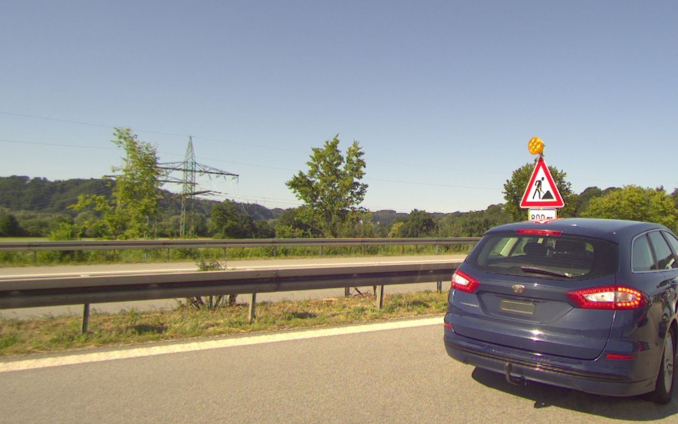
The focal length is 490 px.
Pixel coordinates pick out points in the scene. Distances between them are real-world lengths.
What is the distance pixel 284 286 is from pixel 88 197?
1816 centimetres

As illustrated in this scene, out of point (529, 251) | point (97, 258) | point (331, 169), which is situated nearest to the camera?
point (529, 251)

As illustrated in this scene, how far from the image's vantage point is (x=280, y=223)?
29654 mm

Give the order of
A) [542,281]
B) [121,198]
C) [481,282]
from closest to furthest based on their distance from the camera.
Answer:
[542,281]
[481,282]
[121,198]

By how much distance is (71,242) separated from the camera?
1775cm

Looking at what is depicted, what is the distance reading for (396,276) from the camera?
7467 mm

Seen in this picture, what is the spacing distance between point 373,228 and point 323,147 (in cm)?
639

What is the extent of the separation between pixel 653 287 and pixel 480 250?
1401 millimetres

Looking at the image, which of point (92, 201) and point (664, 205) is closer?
point (92, 201)

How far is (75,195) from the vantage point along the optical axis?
71.6ft

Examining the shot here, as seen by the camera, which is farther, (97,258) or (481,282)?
(97,258)

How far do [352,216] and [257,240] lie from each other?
7228mm

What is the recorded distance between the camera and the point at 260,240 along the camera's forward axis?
66.2 feet

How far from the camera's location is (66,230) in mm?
20406

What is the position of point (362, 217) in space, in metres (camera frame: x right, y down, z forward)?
(1.23, 0.27, 25.21)

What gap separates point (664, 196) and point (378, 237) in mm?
32859

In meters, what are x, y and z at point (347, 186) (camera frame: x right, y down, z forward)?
(0.53, -1.45, 28.99)

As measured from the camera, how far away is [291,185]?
2819 centimetres

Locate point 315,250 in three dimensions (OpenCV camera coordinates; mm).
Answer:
(-1088, 1785, 23999)

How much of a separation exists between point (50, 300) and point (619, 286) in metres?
5.64

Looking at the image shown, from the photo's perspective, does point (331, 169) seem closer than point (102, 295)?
No

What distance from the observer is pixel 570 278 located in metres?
3.45

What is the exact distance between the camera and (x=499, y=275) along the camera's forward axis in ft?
12.2
